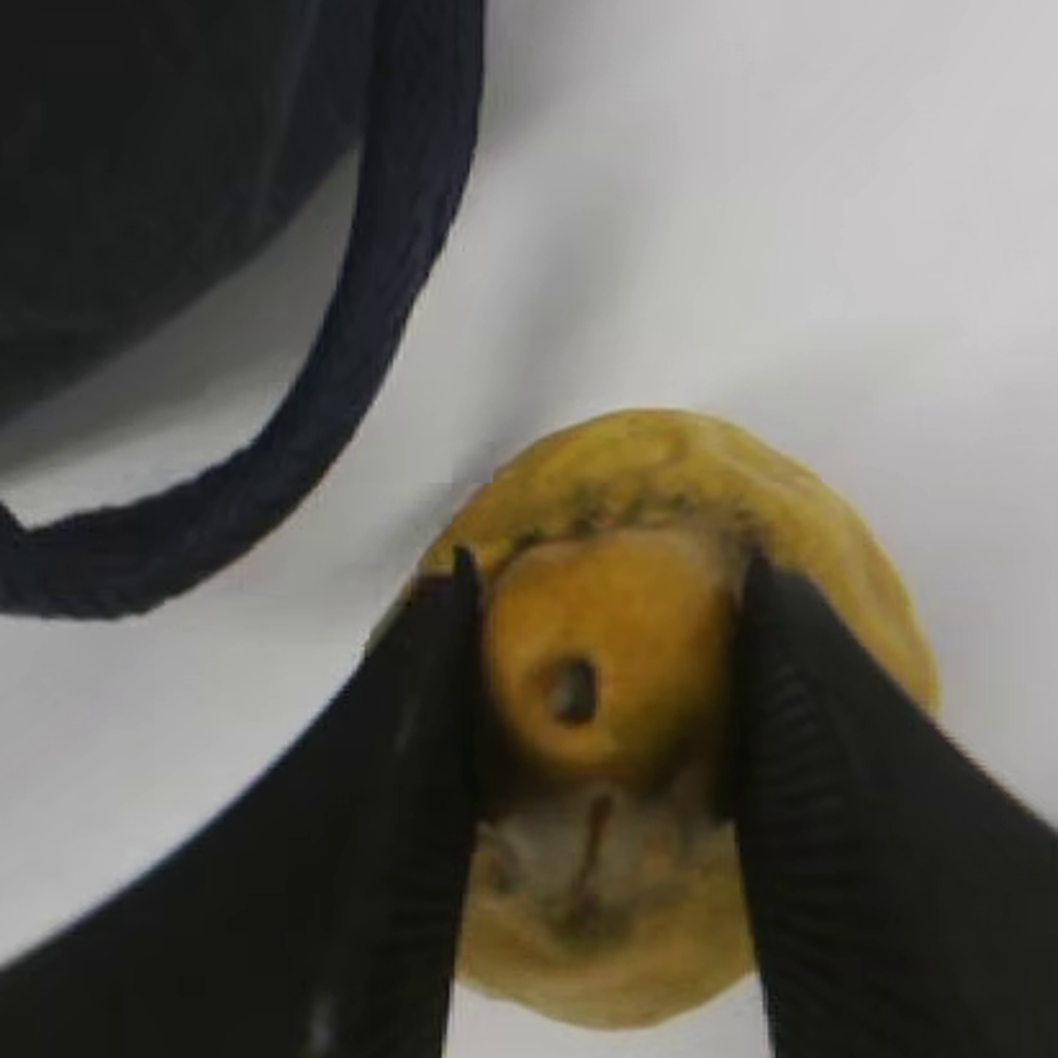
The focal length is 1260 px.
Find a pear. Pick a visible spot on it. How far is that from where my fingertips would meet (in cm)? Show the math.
Where the fingertips would meet: at (610, 658), depth ≈ 12.1 cm
Pear: at (643, 856), depth ≈ 10.7 cm
Forward = object depth − fingertip depth = 10.7 − 12.1 = -1.4 cm
Right of the fingertips ≈ 0.3 cm
Down from the fingertips ≈ 1.4 cm
Total distance = √(forward² + right² + down²) = √((-1.4)² + 0.3² + 1.4²) = 2.0 cm
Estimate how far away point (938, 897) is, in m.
0.070
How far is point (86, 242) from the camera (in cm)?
17.2
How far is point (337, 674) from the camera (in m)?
0.230
